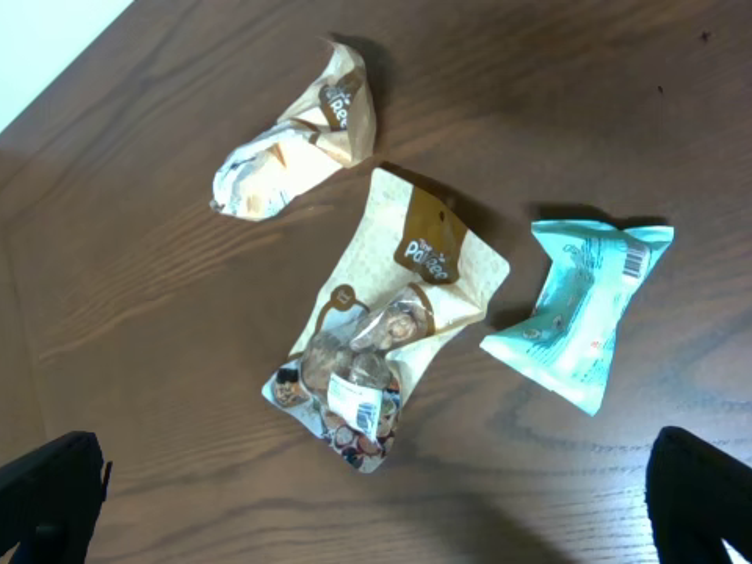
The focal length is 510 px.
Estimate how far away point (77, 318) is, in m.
0.638
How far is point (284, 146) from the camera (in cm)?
42.8
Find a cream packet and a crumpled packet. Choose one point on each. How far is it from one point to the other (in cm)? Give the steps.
Cream packet: pixel (386, 328), depth ≈ 39.2 cm
Crumpled packet: pixel (293, 141), depth ≈ 41.6 cm
Offset in the image plane ≈ 16.7 cm
Depth offset = 41.6 - 39.2 = 2.4 cm
Total distance = √(offset in the image plane² + depth offset²) = √(16.7² + 2.4²) = 16.9 cm
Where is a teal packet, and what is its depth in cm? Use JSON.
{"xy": [575, 306], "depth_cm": 31.7}
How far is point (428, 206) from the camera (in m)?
0.385
